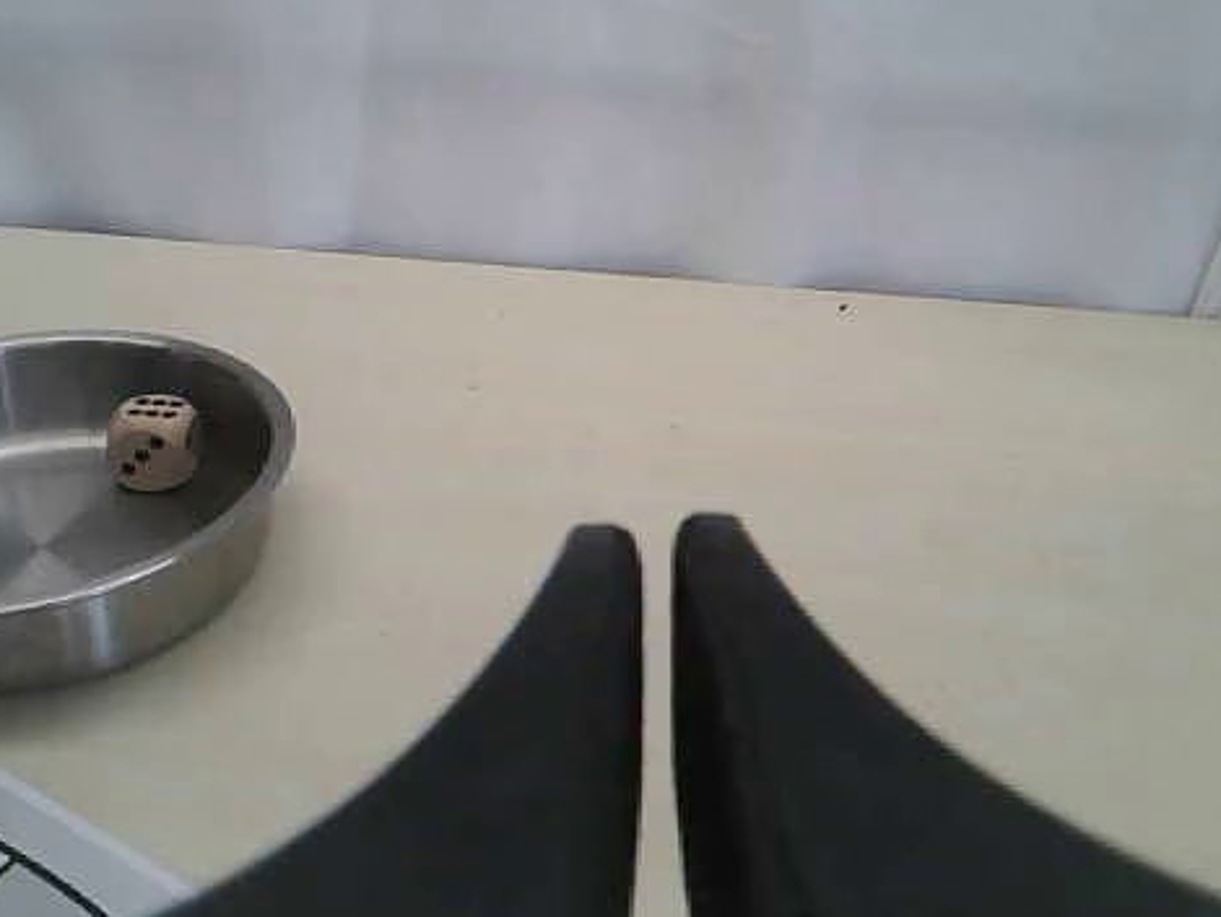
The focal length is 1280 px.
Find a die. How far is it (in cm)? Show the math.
Position in the image: (154, 429)
Edges: (153, 396), (153, 492)
Span in the image = 492 − 396 = 96 px
Real span ≈ 3.7 cm
Depth = focal length × real span / span in the image = 1280 × 3.7 / 96 = 49.3 cm
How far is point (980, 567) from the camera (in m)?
0.499
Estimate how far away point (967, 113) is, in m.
0.676
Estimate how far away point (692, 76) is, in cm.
67.4
